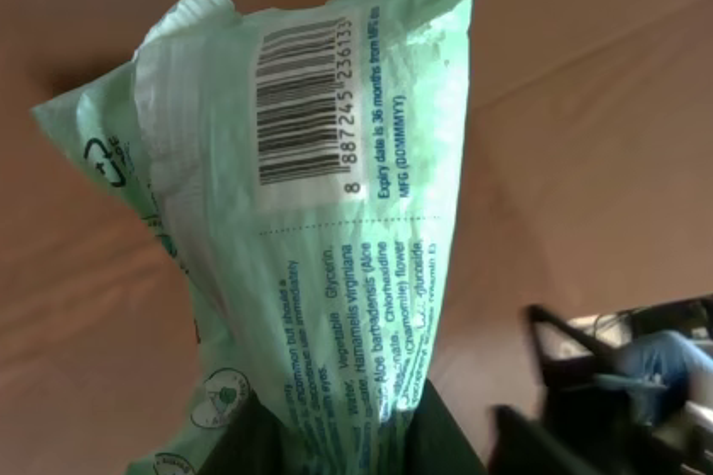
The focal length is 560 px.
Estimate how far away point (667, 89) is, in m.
0.766
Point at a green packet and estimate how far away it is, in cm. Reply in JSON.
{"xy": [269, 131], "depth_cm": 7.5}
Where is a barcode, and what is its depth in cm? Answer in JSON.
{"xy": [308, 55], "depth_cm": 7.6}
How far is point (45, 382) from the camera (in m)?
0.324
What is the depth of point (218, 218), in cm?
7.5
